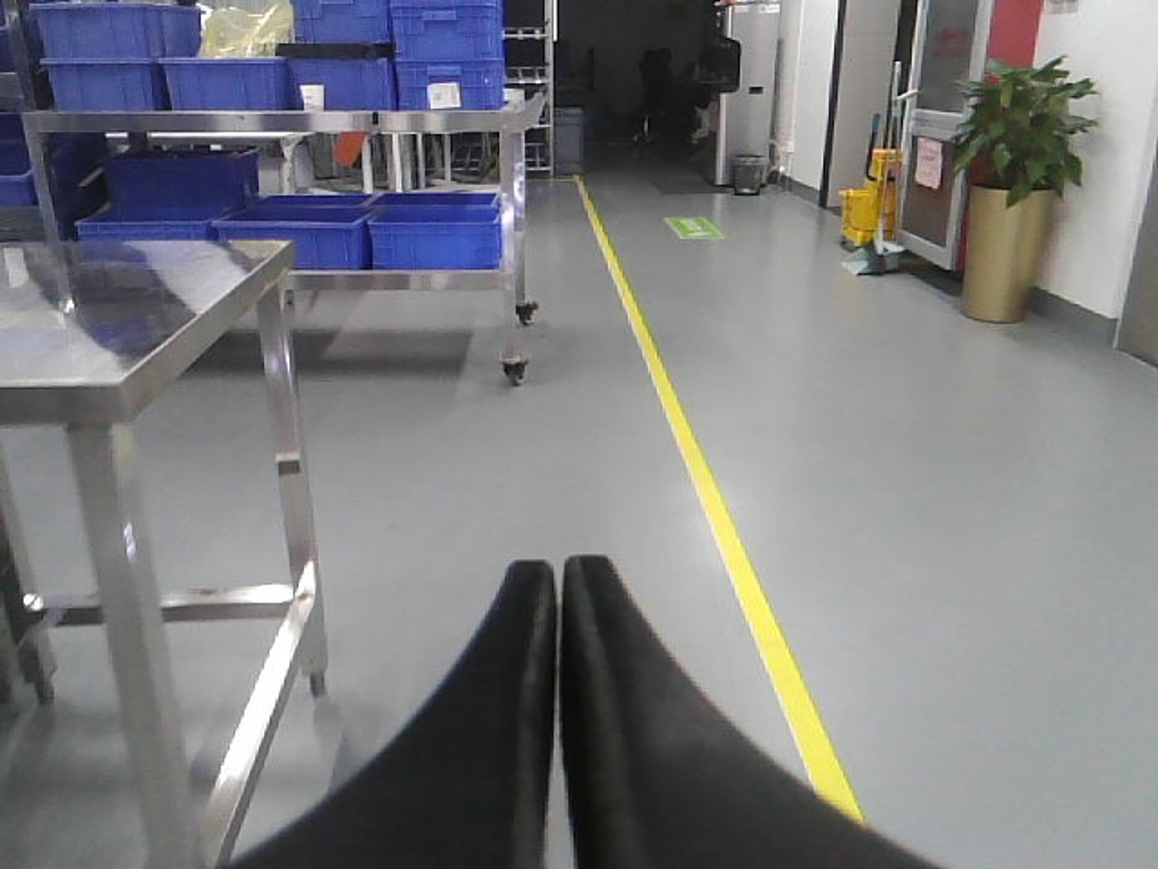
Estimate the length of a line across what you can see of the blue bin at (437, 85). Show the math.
Real span ~ 32.3 cm
Opposite edges: (398, 85), (503, 85)
Span in pixels = 503 - 398 = 105 px
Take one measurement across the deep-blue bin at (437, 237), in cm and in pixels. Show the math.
Real span ~ 40.4 cm
Opposite edges: (371, 237), (500, 237)
Span in pixels = 500 - 371 = 129 px
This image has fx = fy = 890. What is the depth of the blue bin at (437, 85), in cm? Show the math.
Distance = focal length * real span / span in pixels = 890 * 32.3 / 105 = 273.8 cm
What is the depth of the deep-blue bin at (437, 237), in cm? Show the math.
Distance = focal length * real span / span in pixels = 890 * 40.4 / 129 = 278.7 cm
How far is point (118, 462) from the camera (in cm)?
76.6
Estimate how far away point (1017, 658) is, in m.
1.622
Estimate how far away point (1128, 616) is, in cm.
174.0
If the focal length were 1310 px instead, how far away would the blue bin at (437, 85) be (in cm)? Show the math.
Distance = focal length * real span / span in pixels = 1310 * 32.3 / 105 = 403.0 cm
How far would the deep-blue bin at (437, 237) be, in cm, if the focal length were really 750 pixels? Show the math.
Distance = focal length * real span / span in pixels = 750 * 40.4 / 129 = 234.9 cm
